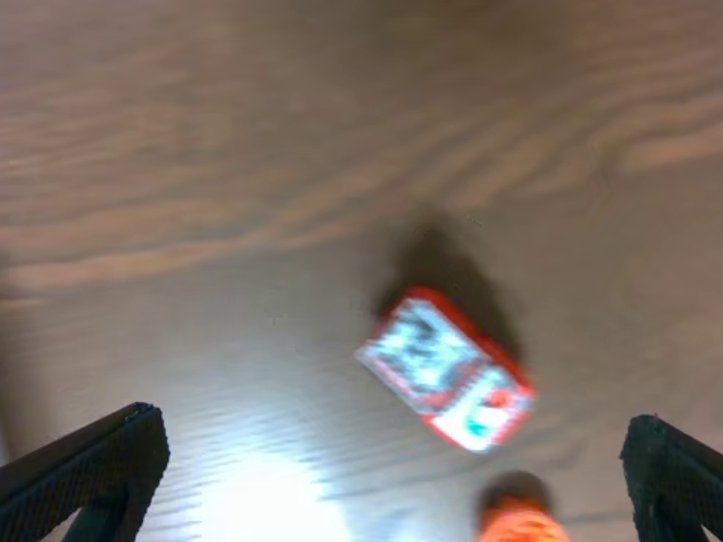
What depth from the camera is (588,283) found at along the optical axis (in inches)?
12.04

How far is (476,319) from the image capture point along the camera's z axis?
0.308m

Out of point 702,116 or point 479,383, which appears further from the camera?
point 702,116

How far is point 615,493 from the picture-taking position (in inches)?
12.26

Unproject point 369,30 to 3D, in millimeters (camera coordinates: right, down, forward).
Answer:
(6, -148, 300)

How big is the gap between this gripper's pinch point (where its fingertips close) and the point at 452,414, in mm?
157

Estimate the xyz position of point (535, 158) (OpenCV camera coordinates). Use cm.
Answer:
(11.1, -7.1, 30.3)

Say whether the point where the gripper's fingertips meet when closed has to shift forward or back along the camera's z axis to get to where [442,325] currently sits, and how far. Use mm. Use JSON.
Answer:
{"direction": "forward", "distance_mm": 146}

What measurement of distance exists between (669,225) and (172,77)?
0.326 meters

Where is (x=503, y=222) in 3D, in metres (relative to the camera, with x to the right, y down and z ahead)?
(0.091, -0.031, 0.305)

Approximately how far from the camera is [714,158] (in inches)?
11.88

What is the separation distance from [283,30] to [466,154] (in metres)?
0.135

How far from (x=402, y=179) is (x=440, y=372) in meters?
0.125

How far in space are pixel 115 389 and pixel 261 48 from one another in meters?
0.228

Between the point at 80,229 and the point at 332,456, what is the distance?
210 millimetres

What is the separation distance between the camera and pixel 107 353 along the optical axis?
1.018 feet

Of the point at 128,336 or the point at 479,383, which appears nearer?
the point at 479,383

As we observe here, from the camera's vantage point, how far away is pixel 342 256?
306 millimetres

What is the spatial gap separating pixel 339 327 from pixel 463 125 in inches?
5.83

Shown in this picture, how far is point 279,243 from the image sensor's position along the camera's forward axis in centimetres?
30.6

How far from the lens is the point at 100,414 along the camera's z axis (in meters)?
0.312

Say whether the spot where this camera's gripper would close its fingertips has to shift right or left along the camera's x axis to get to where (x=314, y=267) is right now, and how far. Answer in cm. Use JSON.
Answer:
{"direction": "left", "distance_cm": 3.4}

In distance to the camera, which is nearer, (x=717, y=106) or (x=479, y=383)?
(x=479, y=383)

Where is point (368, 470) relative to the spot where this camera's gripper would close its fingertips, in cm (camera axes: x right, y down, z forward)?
(-0.1, 9.3, 21.8)

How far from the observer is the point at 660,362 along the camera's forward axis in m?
0.307
